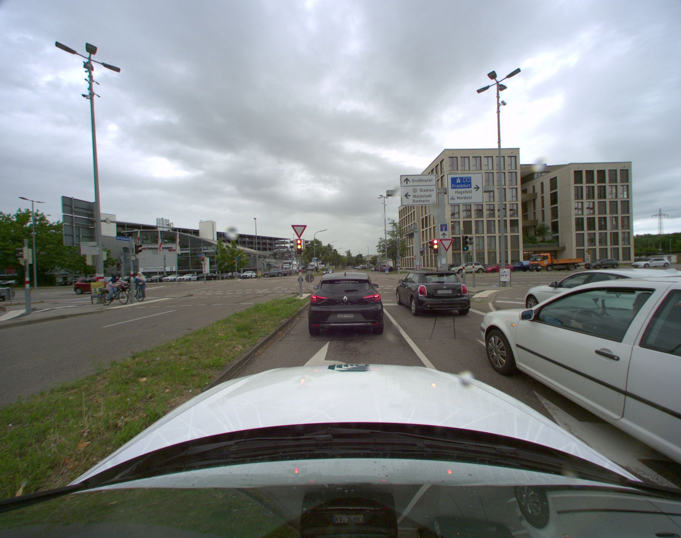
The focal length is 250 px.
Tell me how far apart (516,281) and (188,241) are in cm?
6496

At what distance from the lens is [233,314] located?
27.7 feet

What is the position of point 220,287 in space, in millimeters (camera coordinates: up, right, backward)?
(-1915, -12125, -24703)

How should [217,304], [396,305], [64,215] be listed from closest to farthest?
[396,305], [217,304], [64,215]

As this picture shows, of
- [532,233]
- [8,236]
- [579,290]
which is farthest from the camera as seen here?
[532,233]

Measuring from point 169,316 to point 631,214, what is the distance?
8728cm

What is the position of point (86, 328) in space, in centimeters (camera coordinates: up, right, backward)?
(-174, -749, -738)

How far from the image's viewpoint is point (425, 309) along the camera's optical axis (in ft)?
29.1

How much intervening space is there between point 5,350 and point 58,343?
85cm

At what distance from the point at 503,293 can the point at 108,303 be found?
20.7 meters

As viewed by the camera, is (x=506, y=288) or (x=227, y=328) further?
(x=506, y=288)

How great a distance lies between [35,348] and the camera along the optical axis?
5.52m

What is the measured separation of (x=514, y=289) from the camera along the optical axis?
608 inches

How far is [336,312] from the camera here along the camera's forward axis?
550 cm

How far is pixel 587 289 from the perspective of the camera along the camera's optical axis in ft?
8.38

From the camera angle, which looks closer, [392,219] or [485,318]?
[485,318]

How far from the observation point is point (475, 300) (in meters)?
10.8

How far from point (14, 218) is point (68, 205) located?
4865 cm

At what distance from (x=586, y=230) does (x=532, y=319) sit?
7570 cm

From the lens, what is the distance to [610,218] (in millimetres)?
57604

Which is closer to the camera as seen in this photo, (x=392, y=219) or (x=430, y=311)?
(x=430, y=311)

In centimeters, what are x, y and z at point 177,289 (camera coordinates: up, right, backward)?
(-208, -1577, -2400)

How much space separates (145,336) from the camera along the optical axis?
6.16 metres
